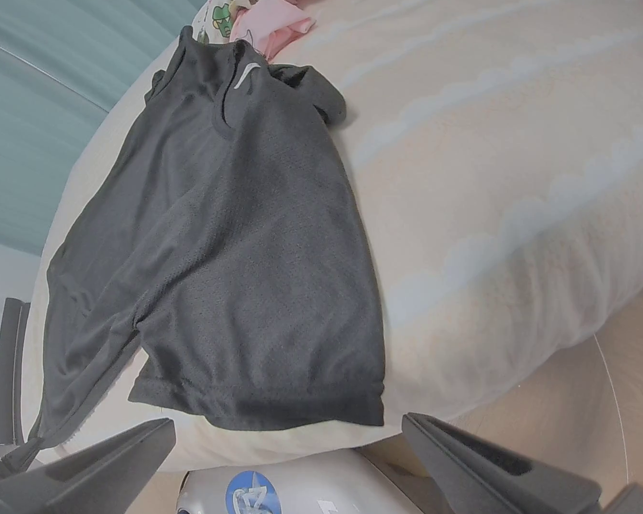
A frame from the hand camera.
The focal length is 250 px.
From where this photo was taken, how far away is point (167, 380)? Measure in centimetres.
12.1 centimetres
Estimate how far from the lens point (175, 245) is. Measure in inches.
6.1 inches
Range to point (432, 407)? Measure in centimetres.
10.0 centimetres
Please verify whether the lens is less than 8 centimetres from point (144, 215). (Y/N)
N
